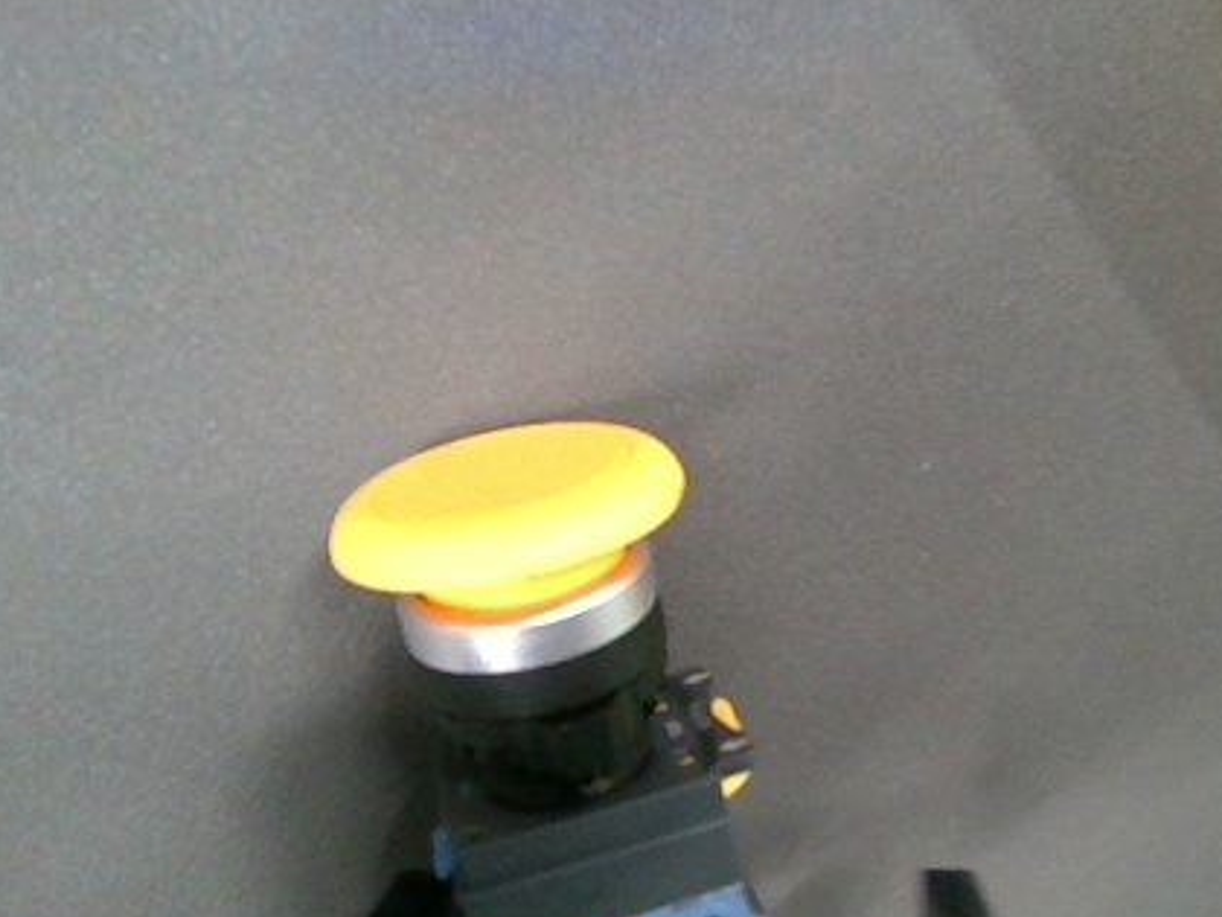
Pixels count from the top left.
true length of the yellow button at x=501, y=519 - 0.038 m
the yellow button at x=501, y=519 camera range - 0.114 m
